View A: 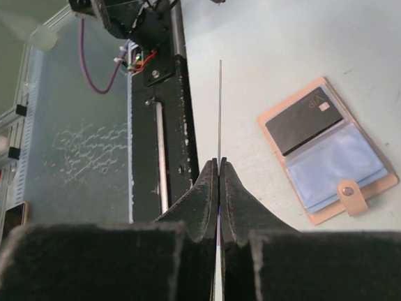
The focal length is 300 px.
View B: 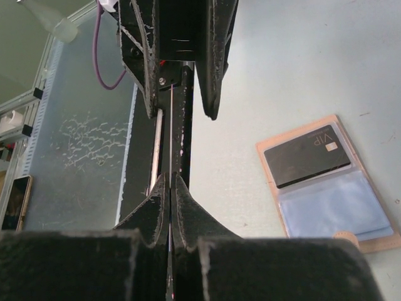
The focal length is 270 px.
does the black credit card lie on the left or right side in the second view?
right
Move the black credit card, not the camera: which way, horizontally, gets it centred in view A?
left
